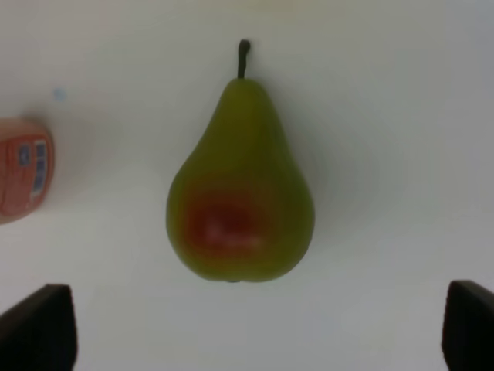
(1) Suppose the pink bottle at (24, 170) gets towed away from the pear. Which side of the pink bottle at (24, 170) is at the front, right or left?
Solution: Left
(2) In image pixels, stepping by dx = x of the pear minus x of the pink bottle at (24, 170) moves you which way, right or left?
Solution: Right
